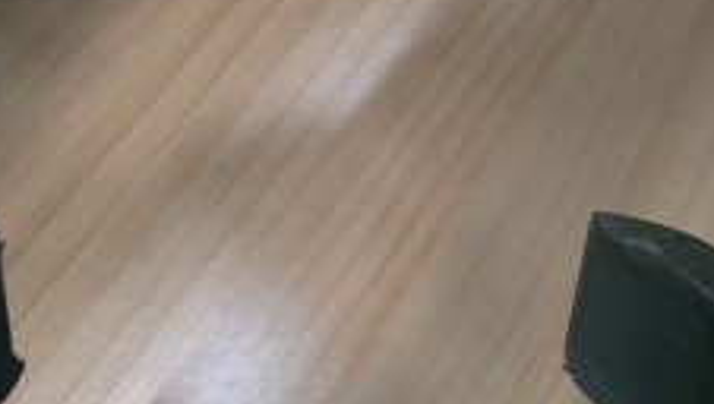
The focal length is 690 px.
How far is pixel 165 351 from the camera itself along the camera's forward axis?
130 millimetres

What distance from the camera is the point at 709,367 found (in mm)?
76

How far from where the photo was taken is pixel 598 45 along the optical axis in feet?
0.560

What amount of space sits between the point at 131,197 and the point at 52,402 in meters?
0.048

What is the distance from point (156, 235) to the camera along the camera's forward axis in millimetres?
143

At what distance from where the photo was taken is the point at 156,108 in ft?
0.527

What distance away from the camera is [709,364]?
76 mm

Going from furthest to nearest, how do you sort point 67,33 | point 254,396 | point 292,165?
point 67,33, point 292,165, point 254,396

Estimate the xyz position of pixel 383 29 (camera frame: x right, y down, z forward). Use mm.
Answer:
(6, -42, 173)

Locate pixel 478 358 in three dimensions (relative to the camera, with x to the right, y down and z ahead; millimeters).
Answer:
(22, 29, 131)

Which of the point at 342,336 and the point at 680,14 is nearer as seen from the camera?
the point at 342,336

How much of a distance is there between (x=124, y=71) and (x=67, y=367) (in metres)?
0.076

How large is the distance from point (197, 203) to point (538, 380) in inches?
3.03

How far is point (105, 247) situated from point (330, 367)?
0.055 m

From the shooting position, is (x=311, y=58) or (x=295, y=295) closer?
(x=295, y=295)

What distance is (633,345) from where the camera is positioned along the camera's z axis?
8.7cm

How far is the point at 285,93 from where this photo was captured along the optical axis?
0.163 metres

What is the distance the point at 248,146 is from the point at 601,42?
8.5 cm

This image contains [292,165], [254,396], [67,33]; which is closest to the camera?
[254,396]

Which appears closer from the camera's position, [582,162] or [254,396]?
[254,396]

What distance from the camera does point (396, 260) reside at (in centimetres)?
14.1

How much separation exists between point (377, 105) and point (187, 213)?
50mm

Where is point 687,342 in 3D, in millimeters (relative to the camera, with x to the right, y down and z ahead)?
(35, 15, 79)
